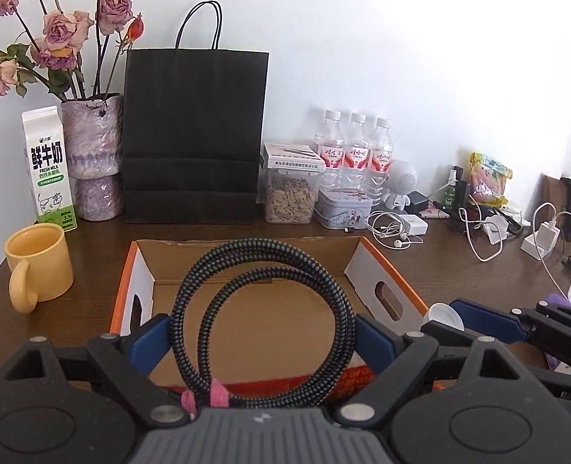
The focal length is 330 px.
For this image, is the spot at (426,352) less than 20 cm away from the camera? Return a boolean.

True

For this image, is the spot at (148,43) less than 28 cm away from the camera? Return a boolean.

False

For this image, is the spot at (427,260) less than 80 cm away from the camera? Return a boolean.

True

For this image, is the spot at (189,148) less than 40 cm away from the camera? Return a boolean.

False

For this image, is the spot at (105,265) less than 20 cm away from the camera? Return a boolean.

False

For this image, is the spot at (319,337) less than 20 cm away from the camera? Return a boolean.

False

